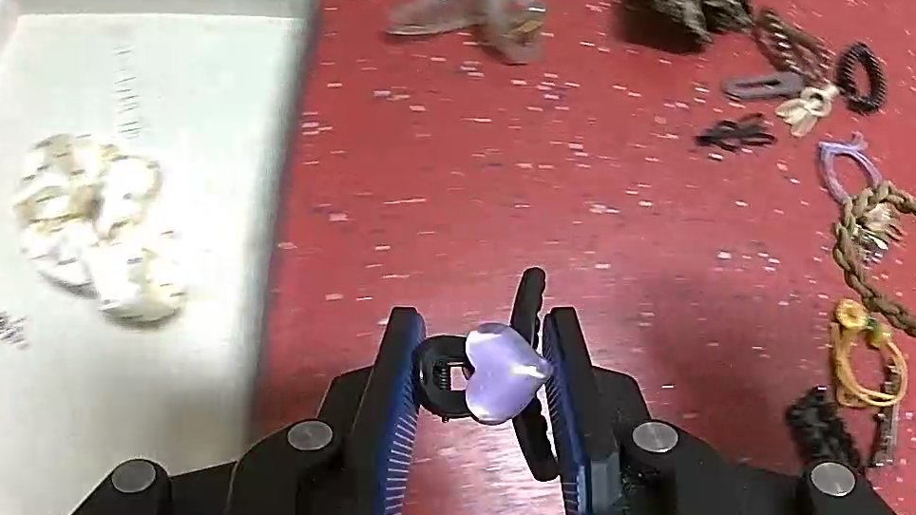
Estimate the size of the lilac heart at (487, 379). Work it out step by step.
Physical size ≈ 1.6 cm
Endpoints: (466, 402), (525, 340)
Size in the image = √((525 − 466)² + (402 − 340)²) = 86 px
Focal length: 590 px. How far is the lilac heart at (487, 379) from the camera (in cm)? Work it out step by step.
Depth = focal length × physical size ÷ size in the image = 590 × 1.6 ÷ 86 = 11.0 cm
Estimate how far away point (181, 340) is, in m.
0.21
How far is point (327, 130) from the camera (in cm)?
27.3
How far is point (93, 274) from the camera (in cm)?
17.9
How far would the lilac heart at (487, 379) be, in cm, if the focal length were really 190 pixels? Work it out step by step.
Depth = focal length × physical size ÷ size in the image = 190 × 1.6 ÷ 86 = 3.5 cm
